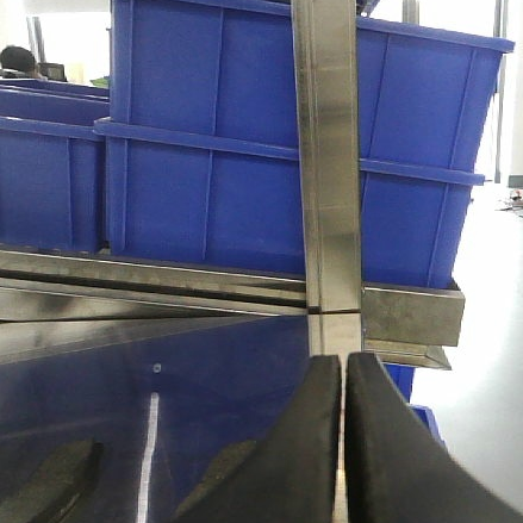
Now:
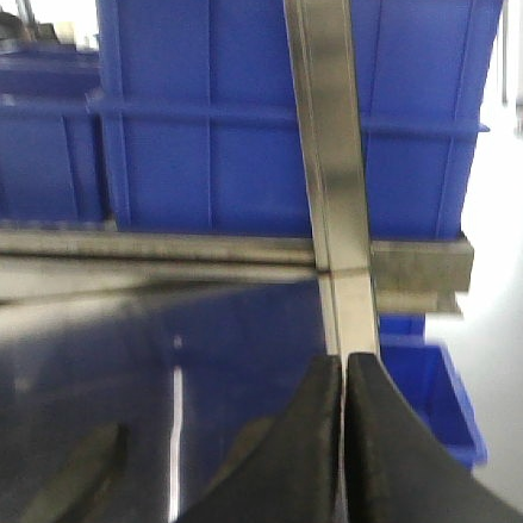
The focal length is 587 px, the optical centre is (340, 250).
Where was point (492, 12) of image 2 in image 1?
[491, 64]
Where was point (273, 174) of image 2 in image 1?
[270, 210]
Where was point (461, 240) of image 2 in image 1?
[452, 289]
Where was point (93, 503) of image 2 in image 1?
[58, 518]
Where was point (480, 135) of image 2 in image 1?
[475, 187]
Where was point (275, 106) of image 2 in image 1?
[278, 142]
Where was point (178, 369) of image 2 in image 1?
[155, 395]
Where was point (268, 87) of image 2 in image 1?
[272, 125]
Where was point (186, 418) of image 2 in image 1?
[160, 442]
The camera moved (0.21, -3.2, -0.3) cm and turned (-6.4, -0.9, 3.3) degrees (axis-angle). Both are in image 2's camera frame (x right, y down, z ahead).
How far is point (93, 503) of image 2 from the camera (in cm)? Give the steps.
In image 1: (58, 518)
Lens distortion: small
With the camera's turn undone = (58, 518) rotated by (6.4, 0.9, -3.3) degrees = (95, 455)
Parallax in y = 455 - 503 = -48 px
Pixels from centre = 455 - 250 = 205 px
Depth = (focal length · move down - pixels from centre · move ahead) / parallax = (587 · (-3.2) - 205 · (-0.3)) / (-48) = (-1878.4 - (-61.5)) / (-48) = -1816.9 / (-48) = 37.9 cm
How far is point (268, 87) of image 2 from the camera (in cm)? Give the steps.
In image 1: (272, 125)
Lens distortion: small
With the camera's turn undone = (272, 125) rotated by (6.4, 0.9, -3.3) degrees = (270, 59)
Parallax in y = 59 - 87 = -28 px
Pixels from centre = 59 - 250 = -191 px
Depth = (focal length · move down - pixels from centre · move ahead) / parallax = (587 · (-3.2) - (-191) · (-0.3)) / (-28) = (-1878.4 - 57.3) / (-28) = -1935.7 / (-28) = 69.1 cm
